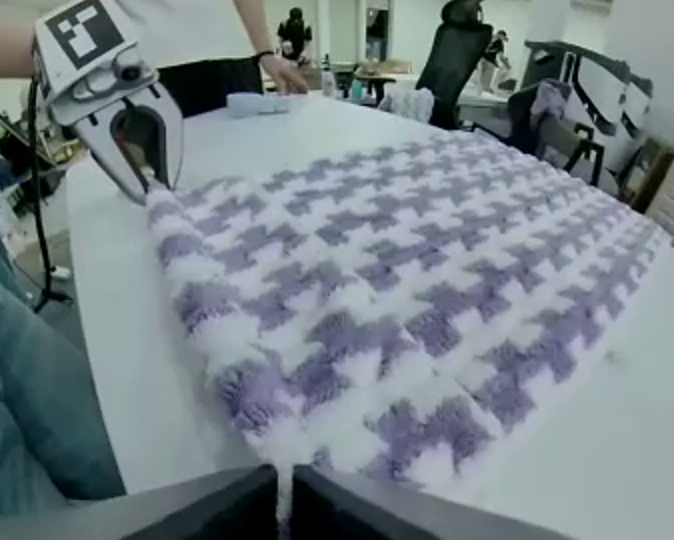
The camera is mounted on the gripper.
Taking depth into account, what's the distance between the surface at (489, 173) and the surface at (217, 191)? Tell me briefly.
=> It comes to 332mm.
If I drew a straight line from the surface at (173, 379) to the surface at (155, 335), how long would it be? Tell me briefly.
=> About 41mm, straight-line.
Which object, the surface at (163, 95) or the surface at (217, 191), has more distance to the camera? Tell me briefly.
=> The surface at (217, 191), it's more distant.
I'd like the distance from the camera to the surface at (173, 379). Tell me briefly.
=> That's 152mm.
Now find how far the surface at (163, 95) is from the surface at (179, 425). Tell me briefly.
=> Somewhere around 292mm.
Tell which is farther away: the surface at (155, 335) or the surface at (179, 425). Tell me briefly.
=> The surface at (155, 335), by depth.
